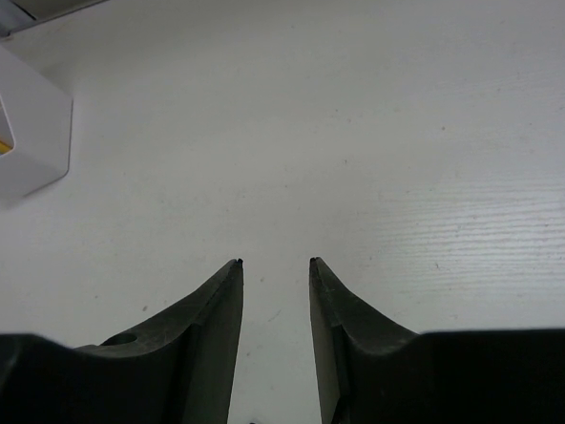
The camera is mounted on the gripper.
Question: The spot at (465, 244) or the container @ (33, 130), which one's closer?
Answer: the spot at (465, 244)

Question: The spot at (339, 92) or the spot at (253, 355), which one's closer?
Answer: the spot at (253, 355)

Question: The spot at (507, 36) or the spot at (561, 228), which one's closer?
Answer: the spot at (561, 228)

